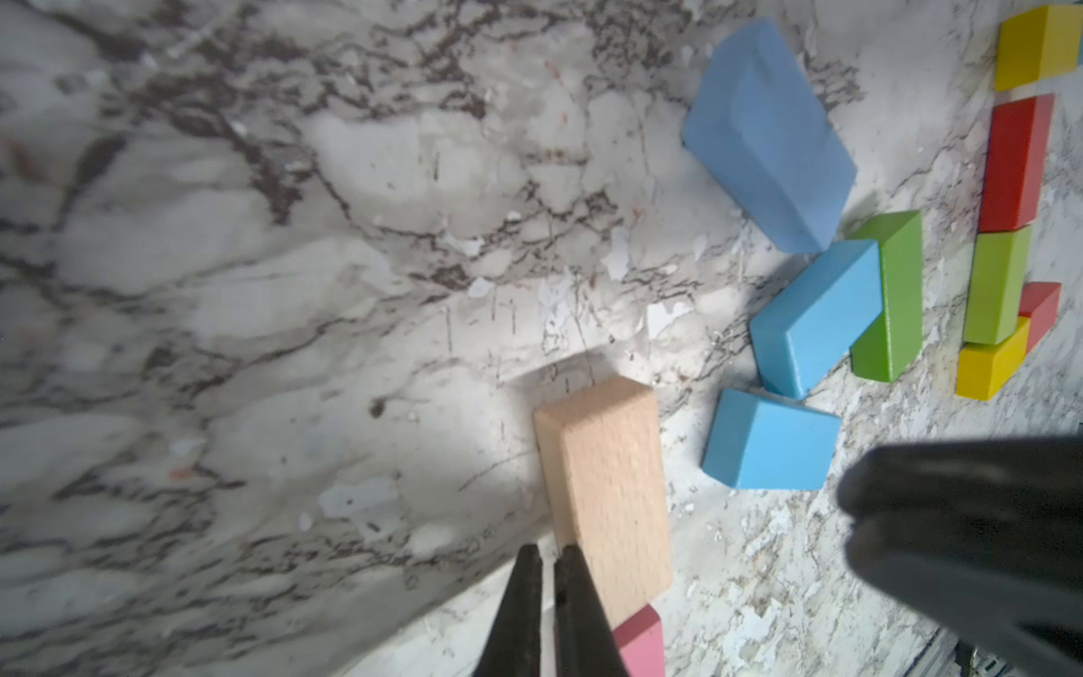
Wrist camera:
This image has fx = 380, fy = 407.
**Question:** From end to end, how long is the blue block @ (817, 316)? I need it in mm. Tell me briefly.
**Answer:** Tip to tip, the blue block @ (817, 316) measures about 62 millimeters.

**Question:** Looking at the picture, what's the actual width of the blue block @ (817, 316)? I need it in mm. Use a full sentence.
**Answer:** The physical width of the blue block @ (817, 316) comes out to 32 millimeters.

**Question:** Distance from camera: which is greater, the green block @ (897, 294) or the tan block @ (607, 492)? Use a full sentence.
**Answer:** Between the green block @ (897, 294) and the tan block @ (607, 492), the more distant from the lens is the green block.

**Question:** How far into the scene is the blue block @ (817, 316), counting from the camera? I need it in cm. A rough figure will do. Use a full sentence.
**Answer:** From the lens, the blue block @ (817, 316) is about 13 centimeters away.

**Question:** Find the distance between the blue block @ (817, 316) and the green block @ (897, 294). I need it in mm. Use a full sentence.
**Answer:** The distance from the blue block @ (817, 316) to the green block @ (897, 294) is 57 millimeters.

